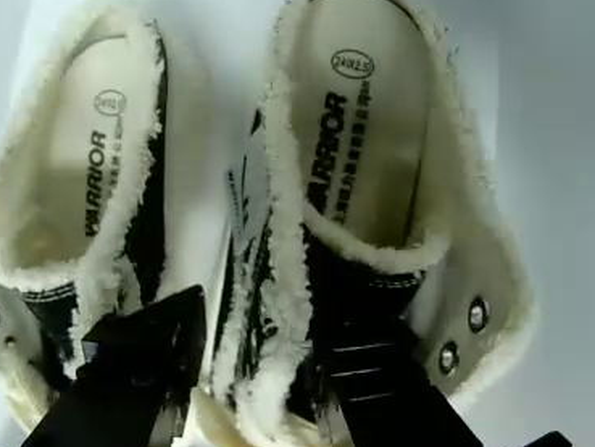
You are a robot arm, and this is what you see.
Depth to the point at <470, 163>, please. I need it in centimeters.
9.6 centimeters
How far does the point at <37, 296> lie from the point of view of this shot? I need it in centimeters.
8.6 centimeters
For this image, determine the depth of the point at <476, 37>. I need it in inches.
6.1 inches
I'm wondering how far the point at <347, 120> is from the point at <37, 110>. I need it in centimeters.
13.4 centimeters
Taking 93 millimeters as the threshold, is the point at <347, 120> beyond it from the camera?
Yes
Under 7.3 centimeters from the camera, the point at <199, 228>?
No
